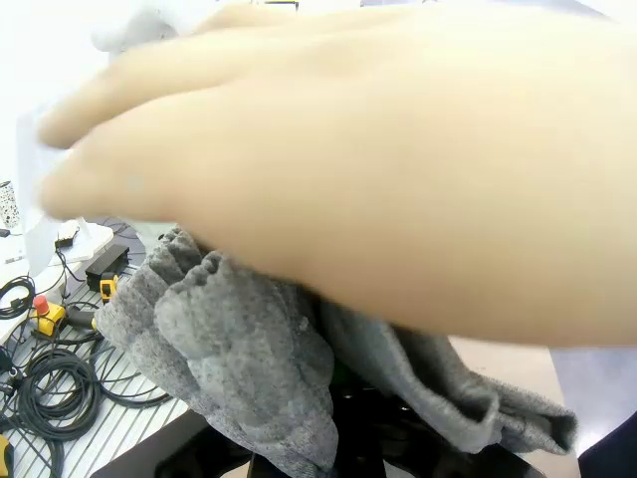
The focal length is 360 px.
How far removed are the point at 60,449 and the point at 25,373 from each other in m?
0.215

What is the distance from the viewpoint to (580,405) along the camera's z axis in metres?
1.422

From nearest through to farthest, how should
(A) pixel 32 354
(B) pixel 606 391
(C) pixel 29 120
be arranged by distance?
1. (C) pixel 29 120
2. (A) pixel 32 354
3. (B) pixel 606 391

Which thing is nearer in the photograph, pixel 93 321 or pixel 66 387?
pixel 66 387

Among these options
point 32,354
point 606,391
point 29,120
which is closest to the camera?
point 29,120

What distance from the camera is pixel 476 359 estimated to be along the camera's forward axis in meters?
0.600

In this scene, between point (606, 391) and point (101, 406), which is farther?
point (606, 391)

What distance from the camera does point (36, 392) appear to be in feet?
1.778

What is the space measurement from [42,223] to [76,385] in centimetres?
36.8

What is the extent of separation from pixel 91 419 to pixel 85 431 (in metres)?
0.029

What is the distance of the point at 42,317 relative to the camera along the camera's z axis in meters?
0.663

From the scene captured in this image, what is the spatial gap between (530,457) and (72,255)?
3.805 feet

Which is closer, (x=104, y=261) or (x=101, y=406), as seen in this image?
(x=101, y=406)

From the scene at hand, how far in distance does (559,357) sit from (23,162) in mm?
2507

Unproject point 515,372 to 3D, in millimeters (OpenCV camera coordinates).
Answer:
(363, 233, 572)

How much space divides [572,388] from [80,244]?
233.6 centimetres

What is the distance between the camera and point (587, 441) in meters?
1.219

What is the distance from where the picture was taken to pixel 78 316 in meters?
0.718

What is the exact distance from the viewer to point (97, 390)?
586 millimetres

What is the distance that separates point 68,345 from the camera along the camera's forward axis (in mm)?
662

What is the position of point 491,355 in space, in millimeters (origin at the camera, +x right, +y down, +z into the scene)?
(328, 206, 613)

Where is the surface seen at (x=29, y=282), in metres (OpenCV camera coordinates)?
(-0.770, 0.093, 0.730)

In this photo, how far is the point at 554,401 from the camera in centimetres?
50.8
